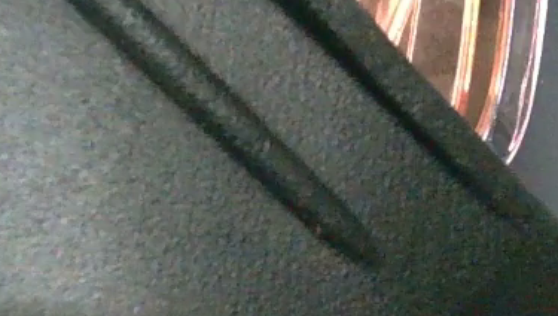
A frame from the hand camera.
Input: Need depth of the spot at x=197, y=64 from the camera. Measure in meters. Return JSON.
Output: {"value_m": 0.055}
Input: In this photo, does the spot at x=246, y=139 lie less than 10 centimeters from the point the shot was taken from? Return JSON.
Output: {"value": true}
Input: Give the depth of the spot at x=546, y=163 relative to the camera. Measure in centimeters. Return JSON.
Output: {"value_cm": 27.9}
